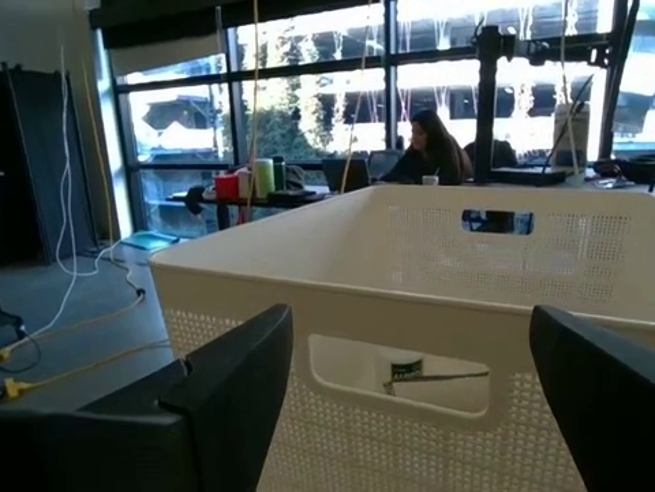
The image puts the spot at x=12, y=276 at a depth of 375.1 cm.
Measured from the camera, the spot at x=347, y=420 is 21.0 cm away.
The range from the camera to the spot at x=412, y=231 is 53.6 cm.
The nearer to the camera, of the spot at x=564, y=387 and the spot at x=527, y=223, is the spot at x=564, y=387.
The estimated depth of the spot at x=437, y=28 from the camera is 314.4 cm.
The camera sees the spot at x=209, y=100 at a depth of 410.9 cm.
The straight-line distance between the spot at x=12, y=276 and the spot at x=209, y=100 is 219.4 cm.
